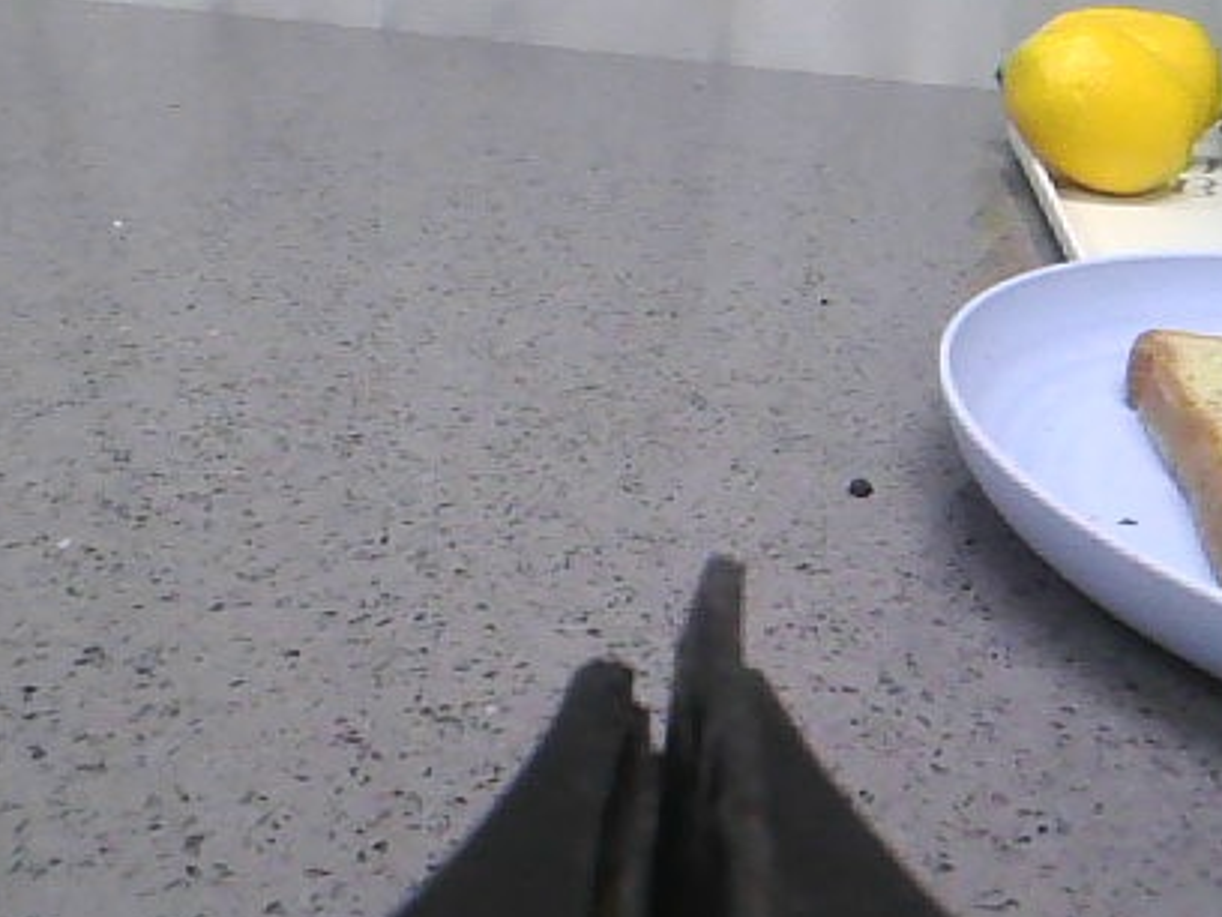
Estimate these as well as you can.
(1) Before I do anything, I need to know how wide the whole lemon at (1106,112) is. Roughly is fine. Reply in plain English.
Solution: The span of the whole lemon at (1106,112) from edge to edge is 76 millimeters.
